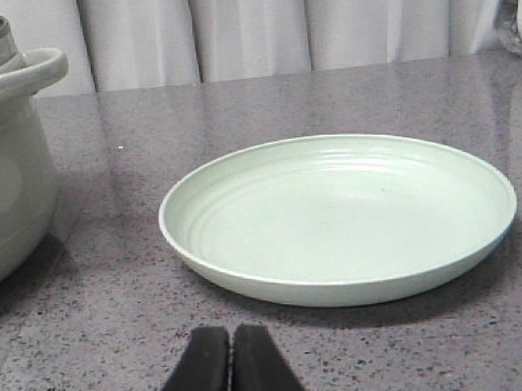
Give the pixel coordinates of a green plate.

(339, 215)

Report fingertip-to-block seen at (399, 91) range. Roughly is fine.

Not in the image.

